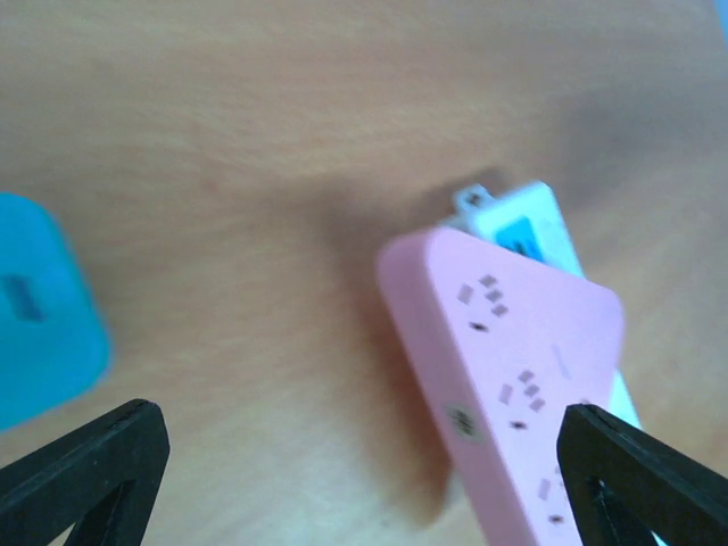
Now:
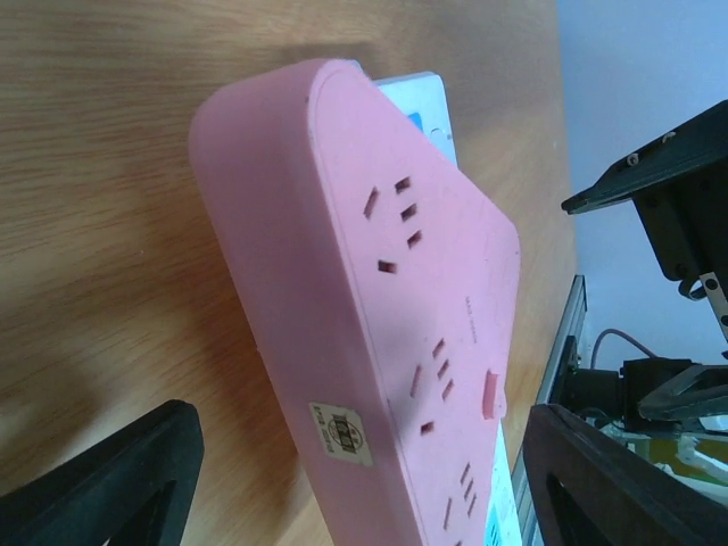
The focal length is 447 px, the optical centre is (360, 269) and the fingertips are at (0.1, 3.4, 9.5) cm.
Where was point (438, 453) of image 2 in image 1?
[531, 444]
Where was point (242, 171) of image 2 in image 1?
[400, 285]
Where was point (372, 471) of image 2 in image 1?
[481, 446]
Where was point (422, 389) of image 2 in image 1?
[511, 400]
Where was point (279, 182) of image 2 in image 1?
[415, 289]
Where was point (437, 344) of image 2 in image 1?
[522, 372]
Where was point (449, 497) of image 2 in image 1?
[545, 478]
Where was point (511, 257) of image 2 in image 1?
[609, 315]
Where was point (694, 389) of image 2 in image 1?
out of view
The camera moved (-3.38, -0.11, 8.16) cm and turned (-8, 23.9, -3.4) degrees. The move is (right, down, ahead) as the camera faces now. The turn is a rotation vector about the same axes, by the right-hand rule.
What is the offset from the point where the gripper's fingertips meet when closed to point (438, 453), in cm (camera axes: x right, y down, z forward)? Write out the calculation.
Match in image 1: (531, 444)
Lens distortion: small
Corrected for the turn = (531, 444) rotated by (8, -23.9, 3.4) degrees = (326, 370)
Disparity in x = 326 - 438 = -112 px
Pixels from centre = 326 - 360 = -34 px
Depth = (focal length × move right - pixels from centre × move ahead) / disparity = (447 × (-3.38) - (-34) × 8.16) / (-112) = (-1510.86 - (-277.44)) / (-112) = -1233.42 / (-112) = 11.0 cm
Right of the camera = (x - centre x) × depth / focal length = (438 - 360) × 11.0 / 447 = 1.9 cm
Down from the camera = (y - centre y) × depth / focal length = (453 - 269) × 11.0 / 447 = 4.5 cm
Offset = (right, down, depth) - fingertips = (1.9, 4.5, 11.0) - (0.1, 3.4, 9.5) = (1.8, 1.1, 1.5) cm
Between the fingers? maybe
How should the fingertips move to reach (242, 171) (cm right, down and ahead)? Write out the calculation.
Match in image 1: (400, 285)
Lens distortion: small
Corrected for the turn = (400, 285) rotated by (8, -23.9, 3.4) degrees = (208, 217)
Disparity in y = 217 - 171 = 46 px
Pixels from centre = 217 - 269 = -52 px
Depth = (focal length × move down - pixels from centre × move ahead) / disparity = (447 × (-0.11) - (-52) × 8.16) / 46 = (-49.17 - (-424.32)) / 46 = 375.15 / 46 = 8.2 cm
Right of the camera = (x - centre x) × depth / focal length = (242 - 360) × 8.2 / 447 = -2.2 cm
Down from the camera = (y - centre y) × depth / focal length = (171 - 269) × 8.2 / 447 = -1.8 cm
Offset = (right, down, depth) - fingertips = (-2.2, -1.8, 8.2) - (0.1, 3.4, 9.5) = (-2.3, -5.2, -1.3) cm
Between the fingers? no
